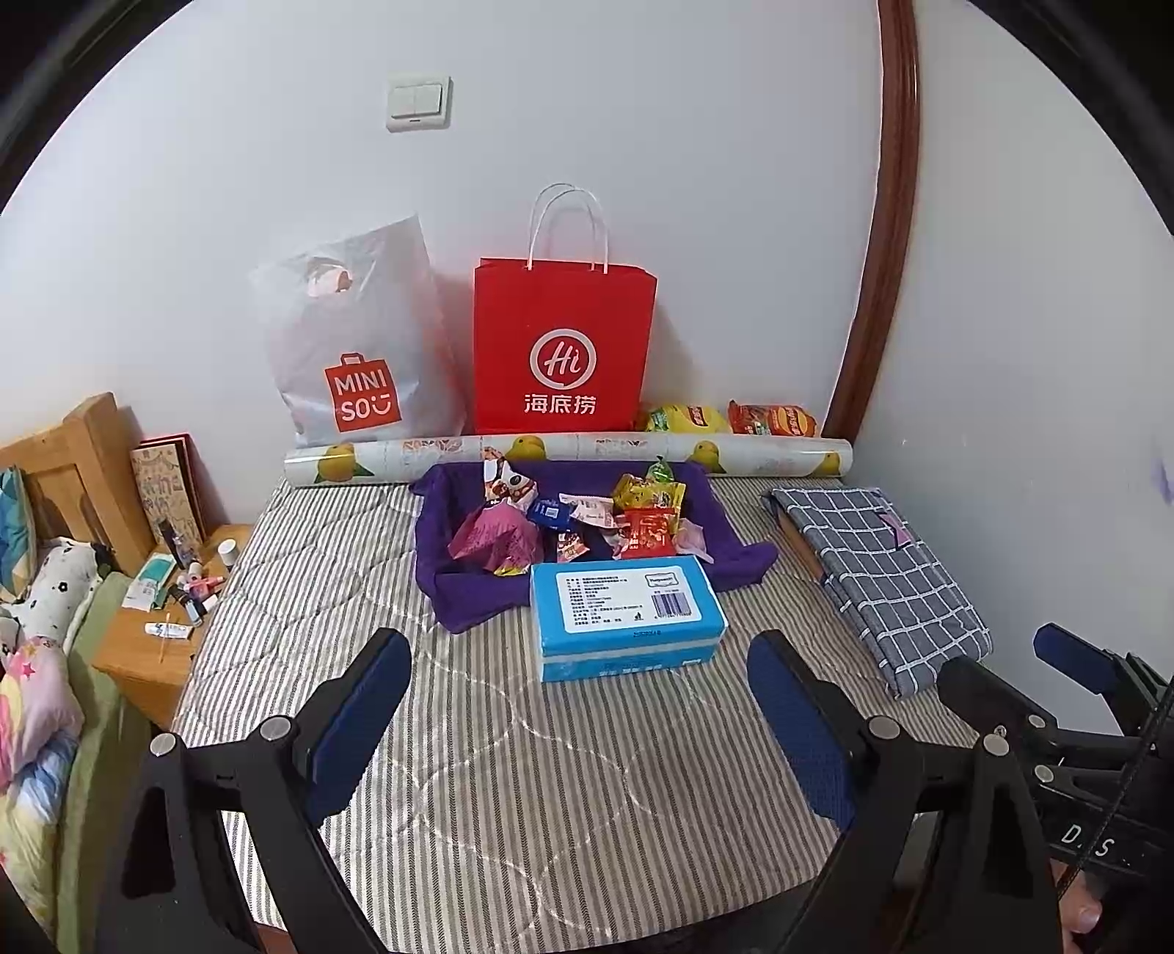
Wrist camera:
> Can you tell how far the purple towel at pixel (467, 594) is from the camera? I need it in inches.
15.4in
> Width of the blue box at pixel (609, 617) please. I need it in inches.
3.9in
